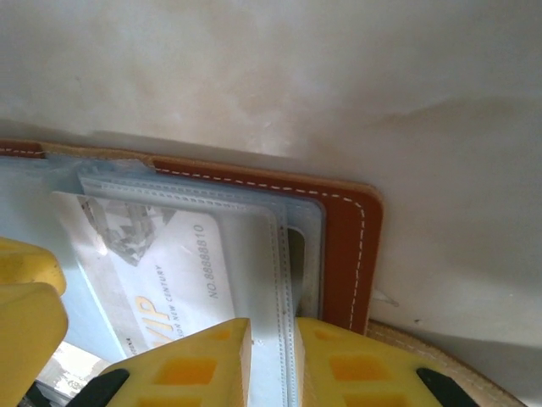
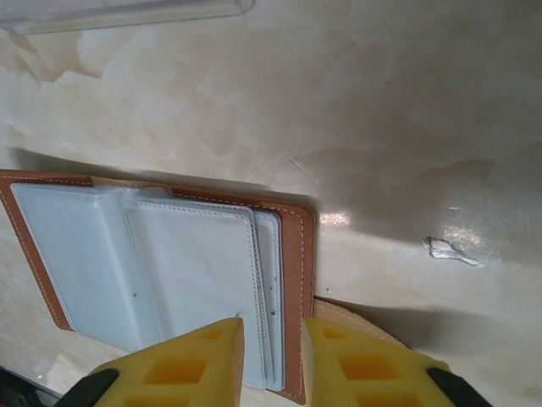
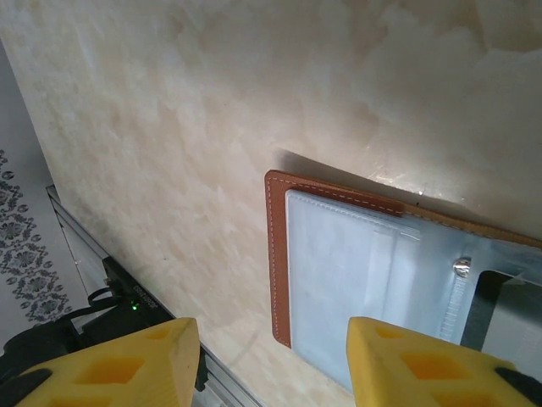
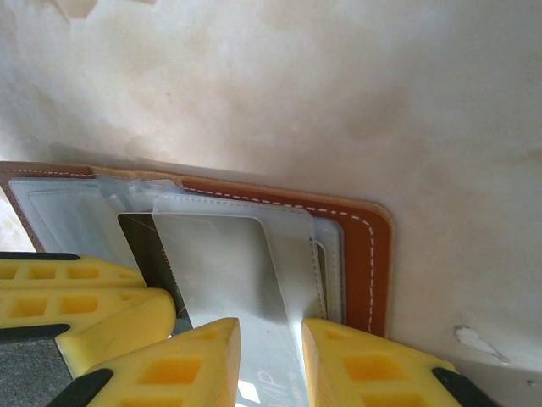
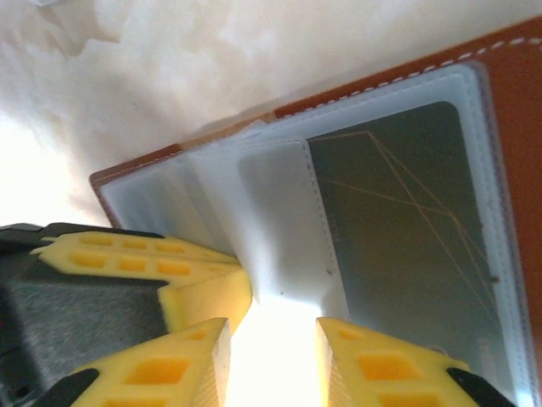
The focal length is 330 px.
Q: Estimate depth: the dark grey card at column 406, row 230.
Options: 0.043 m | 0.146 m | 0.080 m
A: 0.080 m
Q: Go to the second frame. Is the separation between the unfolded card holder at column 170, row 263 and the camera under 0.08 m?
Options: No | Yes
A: No
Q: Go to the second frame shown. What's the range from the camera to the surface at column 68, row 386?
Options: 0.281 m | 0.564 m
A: 0.281 m
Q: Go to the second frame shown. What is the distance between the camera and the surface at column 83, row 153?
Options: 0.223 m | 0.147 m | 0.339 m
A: 0.147 m
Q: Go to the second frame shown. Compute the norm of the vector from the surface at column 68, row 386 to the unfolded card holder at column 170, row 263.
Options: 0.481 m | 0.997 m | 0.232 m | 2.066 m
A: 0.232 m
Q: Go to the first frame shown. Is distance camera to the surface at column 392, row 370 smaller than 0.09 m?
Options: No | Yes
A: Yes
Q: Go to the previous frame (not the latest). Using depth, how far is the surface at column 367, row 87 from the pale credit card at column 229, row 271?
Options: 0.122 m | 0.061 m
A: 0.061 m
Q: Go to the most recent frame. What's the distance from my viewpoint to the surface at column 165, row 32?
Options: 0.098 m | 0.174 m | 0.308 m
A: 0.098 m
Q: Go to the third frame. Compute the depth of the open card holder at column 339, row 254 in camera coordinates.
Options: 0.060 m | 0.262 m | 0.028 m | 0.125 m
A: 0.125 m
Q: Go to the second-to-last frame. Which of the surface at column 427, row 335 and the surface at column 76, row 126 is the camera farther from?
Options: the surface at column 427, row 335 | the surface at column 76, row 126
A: the surface at column 76, row 126
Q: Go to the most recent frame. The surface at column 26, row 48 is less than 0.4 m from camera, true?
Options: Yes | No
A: Yes
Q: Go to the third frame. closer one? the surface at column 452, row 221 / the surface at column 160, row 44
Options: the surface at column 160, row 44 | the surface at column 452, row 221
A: the surface at column 452, row 221
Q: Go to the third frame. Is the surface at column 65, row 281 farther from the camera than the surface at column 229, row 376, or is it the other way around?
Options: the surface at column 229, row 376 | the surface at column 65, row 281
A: the surface at column 65, row 281
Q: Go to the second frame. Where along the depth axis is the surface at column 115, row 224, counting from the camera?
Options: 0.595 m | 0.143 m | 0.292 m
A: 0.143 m
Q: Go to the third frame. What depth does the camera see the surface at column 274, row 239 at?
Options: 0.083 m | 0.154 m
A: 0.154 m
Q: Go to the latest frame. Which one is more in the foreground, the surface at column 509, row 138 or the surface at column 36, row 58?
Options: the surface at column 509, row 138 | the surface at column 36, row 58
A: the surface at column 509, row 138
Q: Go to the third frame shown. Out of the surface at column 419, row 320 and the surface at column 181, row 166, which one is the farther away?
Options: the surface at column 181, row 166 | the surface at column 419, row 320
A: the surface at column 181, row 166
